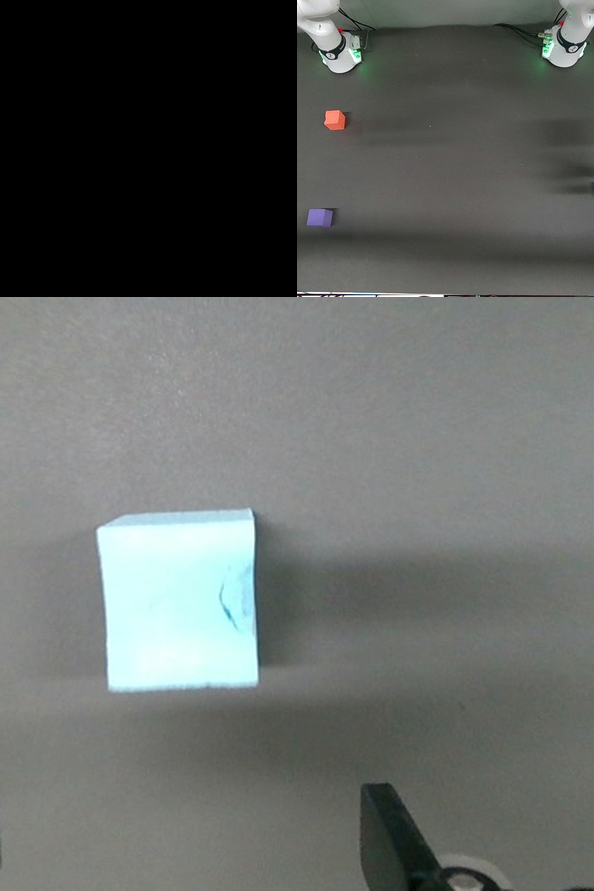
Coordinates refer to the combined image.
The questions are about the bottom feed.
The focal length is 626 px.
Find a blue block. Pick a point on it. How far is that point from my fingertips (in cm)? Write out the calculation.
Where the fingertips would meet: pixel (181, 826), depth ≈ 16.4 cm
Blue block: pixel (181, 600), depth ≈ 23.0 cm
Ahead = object depth - fingertip depth = 23.0 - 16.4 = 6.6 cm
Right of the fingertips ≈ -0.4 cm
Down from the fingertips ≈ -5.9 cm
Total distance = √(ahead² + right² + down²) = √(6.6² + (-0.4)² + (-5.9)²) = 8.9 cm
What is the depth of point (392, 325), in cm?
26.0
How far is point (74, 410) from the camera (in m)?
0.272
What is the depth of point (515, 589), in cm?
27.8
